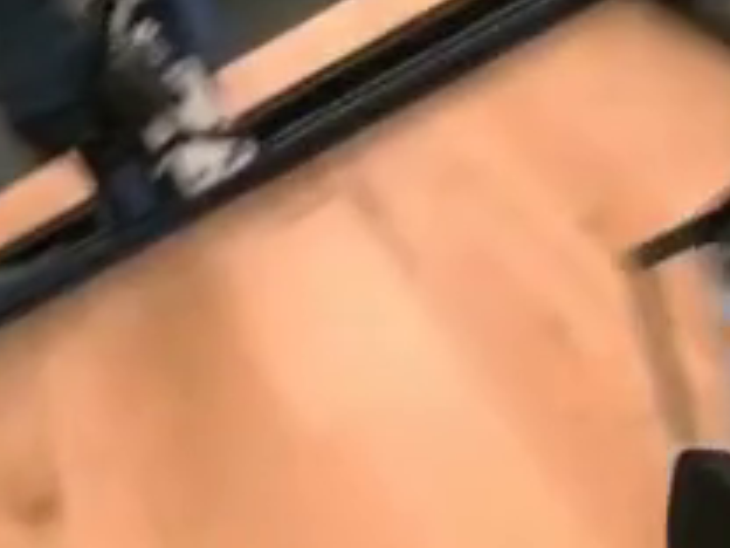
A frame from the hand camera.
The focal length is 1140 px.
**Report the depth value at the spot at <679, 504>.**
Approximately 4.5 in.

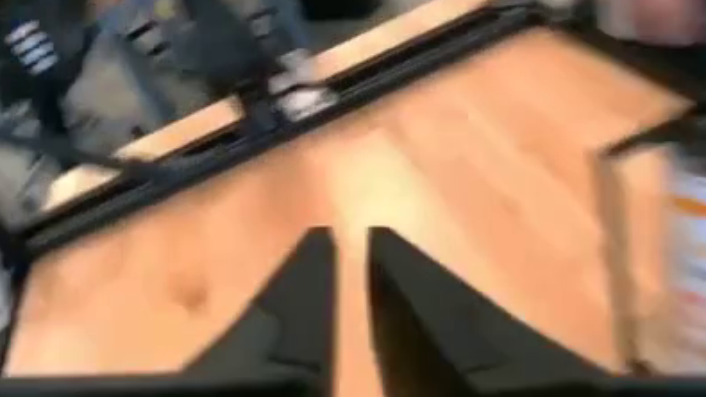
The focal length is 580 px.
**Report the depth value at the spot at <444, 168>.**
Approximately 23.3 in.

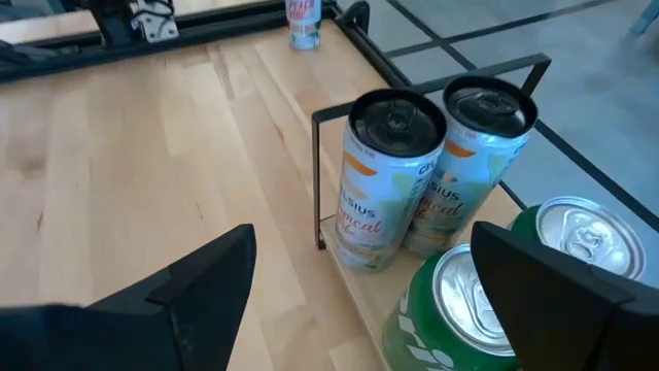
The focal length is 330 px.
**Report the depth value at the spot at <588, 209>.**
Approximately 7.6 in.

